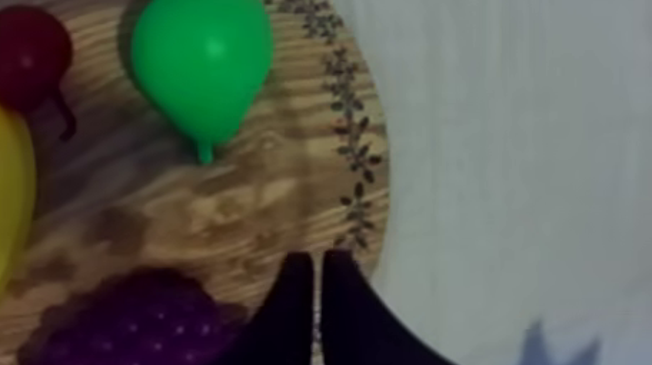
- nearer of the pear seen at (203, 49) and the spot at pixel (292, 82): The pear seen at (203, 49).
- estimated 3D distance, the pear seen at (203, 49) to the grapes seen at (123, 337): 15 cm.
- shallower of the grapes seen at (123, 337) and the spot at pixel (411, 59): The grapes seen at (123, 337).
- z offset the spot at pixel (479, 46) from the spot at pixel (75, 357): 11 cm.
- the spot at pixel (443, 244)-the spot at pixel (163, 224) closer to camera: The spot at pixel (163, 224).
